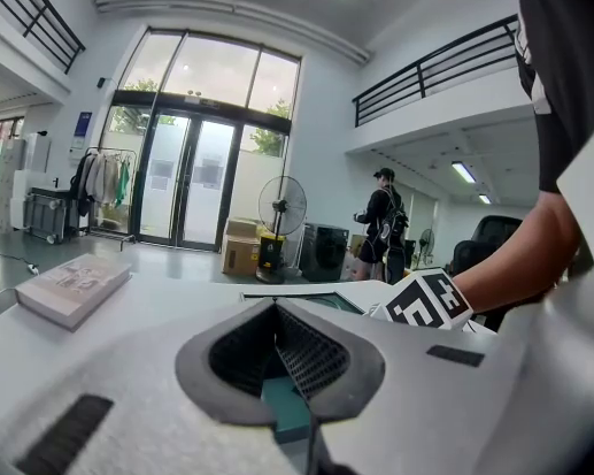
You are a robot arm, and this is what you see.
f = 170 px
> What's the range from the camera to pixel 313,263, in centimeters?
It's about 268.6 centimeters away.
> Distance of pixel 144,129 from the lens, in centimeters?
Around 197.2 centimeters.
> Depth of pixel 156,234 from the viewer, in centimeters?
Estimated at 254.6 centimeters.
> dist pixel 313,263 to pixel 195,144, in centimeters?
Roughly 286.8 centimeters in a straight line.
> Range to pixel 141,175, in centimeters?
217.5 centimeters from the camera.
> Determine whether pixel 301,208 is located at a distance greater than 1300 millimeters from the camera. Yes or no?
Yes.
